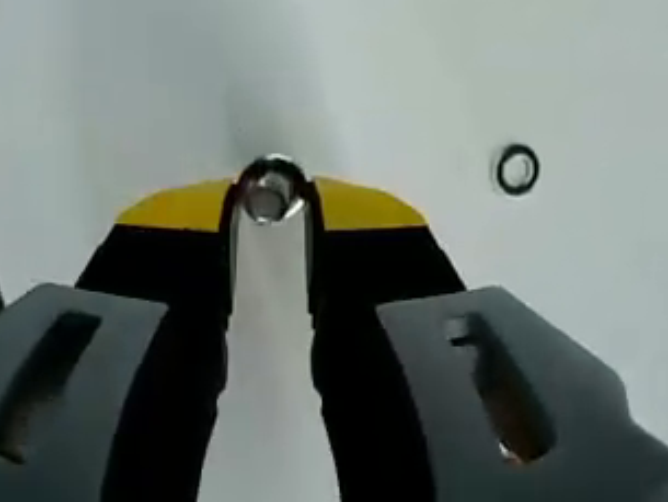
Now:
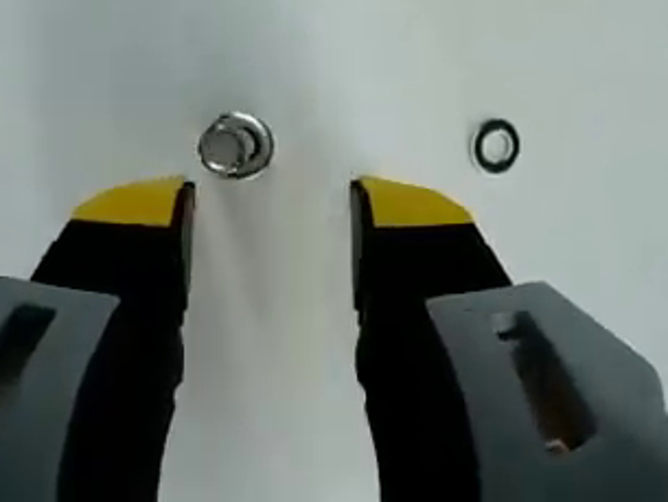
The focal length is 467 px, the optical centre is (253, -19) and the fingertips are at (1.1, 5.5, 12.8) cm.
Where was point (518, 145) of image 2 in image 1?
[538, 168]
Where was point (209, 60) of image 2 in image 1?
[236, 99]
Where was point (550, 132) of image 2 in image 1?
[566, 151]
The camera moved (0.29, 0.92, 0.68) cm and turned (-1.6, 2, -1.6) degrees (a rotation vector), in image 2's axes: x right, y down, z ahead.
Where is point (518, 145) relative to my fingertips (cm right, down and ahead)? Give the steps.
Same point in image 1: (538, 168)
Lens distortion: too large to triangulate
Depth by eye ≈ 13.5 cm
Right of the camera ≈ 9.1 cm
Down from the camera ≈ 5.7 cm
Offset = (right, down, depth) - fingertips = (9.1, 5.7, 13.5) - (1.1, 5.5, 12.8) = (8.0, 0.2, 0.7) cm
Between the fingers? no
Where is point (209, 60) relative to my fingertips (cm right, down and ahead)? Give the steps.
Same point in image 1: (236, 99)
Lens distortion: small
With the camera's turn undone = (236, 99) rotated by (1.6, -2, 1.6) degrees = (217, 85)
Shift in y = 85 - 60 = 25 px
Pixels from centre = 85 - (-19) = 104 px
Depth = (focal length * move down - pixels from centre * move ahead) / shift = (467 * 0.92 - 104 * 0.68) / 25 = (429.64 - 70.72) / 25 = 358.92 / 25 = 14.4 cm
Right of the camera = (x - centre x) * depth / focal length = (209 - 253) * 14.4 / 467 = -1.4 cm
Down from the camera = (y - centre y) * depth / focal length = (60 - (-19)) * 14.4 / 467 = 2.4 cm
Offset = (right, down, depth) - fingertips = (-1.4, 2.4, 14.4) - (1.1, 5.5, 12.8) = (-2.5, -3.1, 1.6) cm
Between the fingers? no
